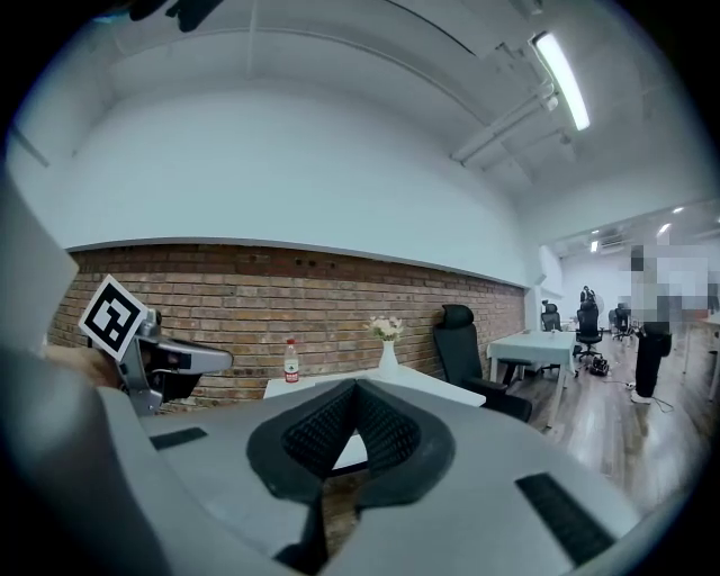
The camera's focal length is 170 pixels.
How far from the camera would you say the surface at <449, 200> is, in cm? Answer in JSON.
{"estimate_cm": 126.2}
does the surface at <261, 363> sit further than 100 centimeters away from the lens
Answer in JSON.
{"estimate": false}
Camera-to-surface at <233, 195> range, in cm? Answer in JSON.
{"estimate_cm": 65.2}
For this image, is the camera closer to the surface at <497, 361> or not, when compared with the surface at <227, 325>? Answer in JSON.
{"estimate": false}
Let me know the depth of the surface at <253, 189>. Use cm. Answer in JSON.
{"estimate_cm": 69.3}
How far do you reckon the surface at <253, 189> is from the surface at <233, 195>, in cm? Answer in JSON.
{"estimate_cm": 10.4}
I'd like the distance from the camera to the surface at <253, 347>. Use cm. Answer in JSON.
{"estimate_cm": 73.8}
